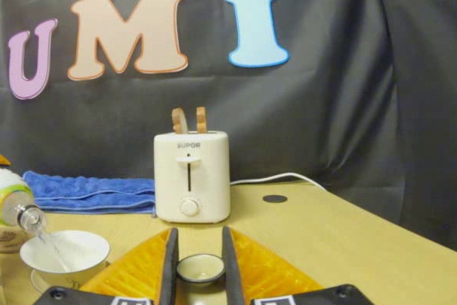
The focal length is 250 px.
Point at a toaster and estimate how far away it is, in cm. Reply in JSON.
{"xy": [192, 176], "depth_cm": 41.9}
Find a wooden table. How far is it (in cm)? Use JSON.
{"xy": [364, 256], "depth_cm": 24.6}
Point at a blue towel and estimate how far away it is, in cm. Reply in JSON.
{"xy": [90, 192], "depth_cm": 51.6}
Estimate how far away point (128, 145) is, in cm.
76.4
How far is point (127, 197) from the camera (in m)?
0.51
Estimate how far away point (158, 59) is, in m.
0.73
